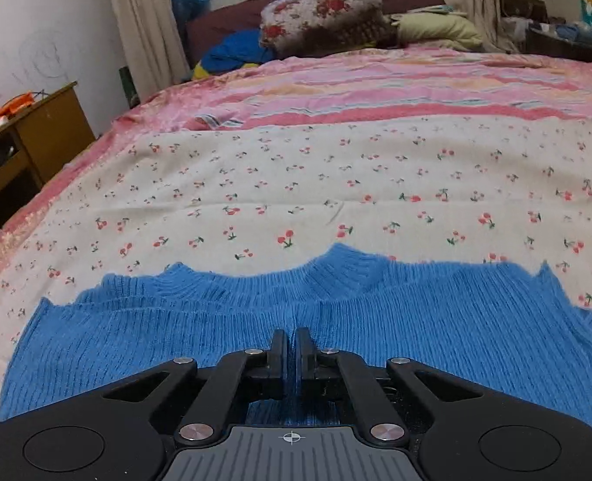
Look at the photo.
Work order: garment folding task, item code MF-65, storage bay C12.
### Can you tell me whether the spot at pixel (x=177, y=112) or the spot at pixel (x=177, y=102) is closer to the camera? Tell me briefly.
The spot at pixel (x=177, y=112) is nearer.

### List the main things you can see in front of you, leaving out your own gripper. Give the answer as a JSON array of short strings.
["blue ribbed garment", "white fabric with small red floral print", "pink striped fabric", "floral cushion", "wooden furniture", "curtain", "wall"]

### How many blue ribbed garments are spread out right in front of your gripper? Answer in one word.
One

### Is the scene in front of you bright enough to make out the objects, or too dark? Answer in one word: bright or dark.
Bright

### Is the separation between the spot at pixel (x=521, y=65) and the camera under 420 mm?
no

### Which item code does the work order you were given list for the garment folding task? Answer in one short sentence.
The item code is MF-65.

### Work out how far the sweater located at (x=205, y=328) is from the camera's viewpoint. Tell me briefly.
It's roughly 180 mm from the lens.

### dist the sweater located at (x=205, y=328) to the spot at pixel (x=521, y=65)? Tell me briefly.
Somewhere around 884 mm.

